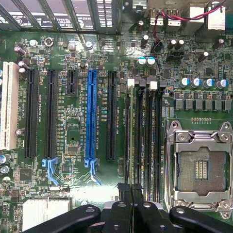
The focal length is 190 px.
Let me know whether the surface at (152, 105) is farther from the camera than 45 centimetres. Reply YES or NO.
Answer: NO
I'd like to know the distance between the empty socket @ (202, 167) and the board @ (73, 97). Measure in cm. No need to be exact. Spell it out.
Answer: Fifteen centimetres
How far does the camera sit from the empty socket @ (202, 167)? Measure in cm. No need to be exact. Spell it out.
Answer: Twenty centimetres
